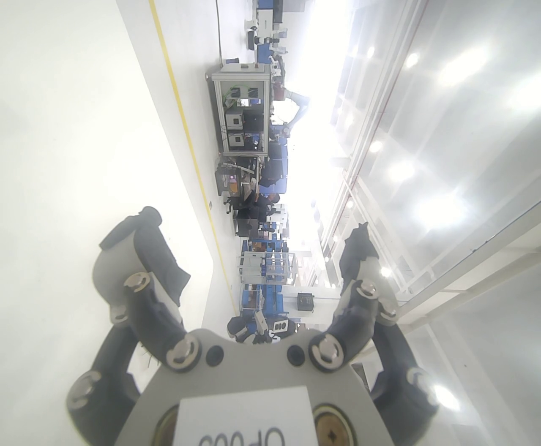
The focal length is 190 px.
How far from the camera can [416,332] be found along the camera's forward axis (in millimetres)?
4732

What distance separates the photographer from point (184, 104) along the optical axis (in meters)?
2.064

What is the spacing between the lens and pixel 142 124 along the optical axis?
1.319 feet

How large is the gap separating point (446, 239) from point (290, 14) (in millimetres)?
6646

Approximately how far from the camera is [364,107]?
552.9cm

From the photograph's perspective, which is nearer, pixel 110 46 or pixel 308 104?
pixel 110 46

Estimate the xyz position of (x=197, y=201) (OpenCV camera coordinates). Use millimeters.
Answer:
(-835, -269, 2490)

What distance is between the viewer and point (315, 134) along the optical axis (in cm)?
609.6

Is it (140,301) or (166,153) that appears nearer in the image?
(140,301)

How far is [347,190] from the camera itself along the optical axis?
21.162 ft

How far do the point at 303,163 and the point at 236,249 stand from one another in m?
3.567

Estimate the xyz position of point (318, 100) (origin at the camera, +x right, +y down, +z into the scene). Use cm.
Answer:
(191.8, -396.5, 616.3)

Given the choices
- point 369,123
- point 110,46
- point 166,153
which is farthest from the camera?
point 369,123

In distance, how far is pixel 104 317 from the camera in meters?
0.315

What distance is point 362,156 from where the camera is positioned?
564.8 cm

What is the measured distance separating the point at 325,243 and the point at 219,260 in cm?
502.1

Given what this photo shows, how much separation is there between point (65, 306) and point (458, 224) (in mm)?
4902

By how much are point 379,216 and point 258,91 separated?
445.1 cm

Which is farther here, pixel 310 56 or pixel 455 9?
pixel 310 56

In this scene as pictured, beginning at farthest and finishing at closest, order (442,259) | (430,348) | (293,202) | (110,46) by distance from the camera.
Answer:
(293,202)
(430,348)
(442,259)
(110,46)

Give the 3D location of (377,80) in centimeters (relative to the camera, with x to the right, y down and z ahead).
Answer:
(301.4, -363.6, 485.7)

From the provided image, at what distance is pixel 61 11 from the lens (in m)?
0.238

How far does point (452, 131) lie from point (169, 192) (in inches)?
190.11
